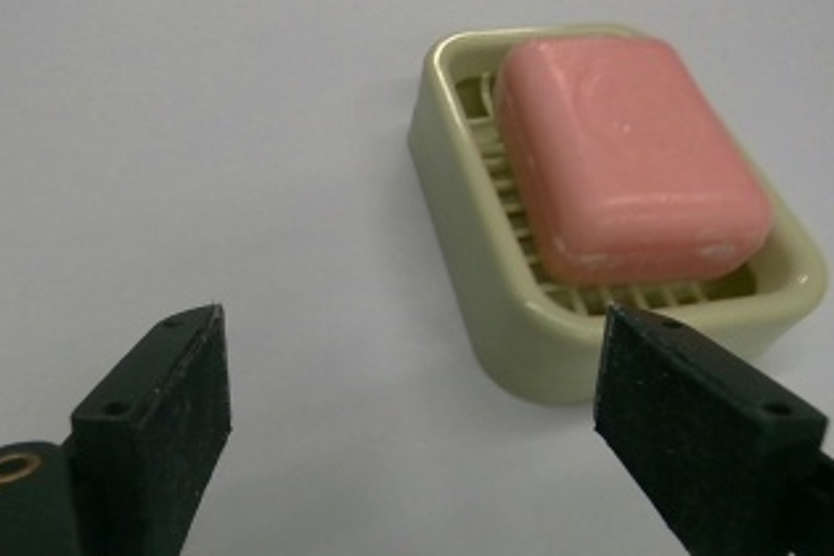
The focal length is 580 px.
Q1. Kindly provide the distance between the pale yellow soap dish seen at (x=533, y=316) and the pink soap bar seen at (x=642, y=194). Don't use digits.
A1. four centimetres

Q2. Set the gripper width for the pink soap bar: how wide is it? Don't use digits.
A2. six centimetres

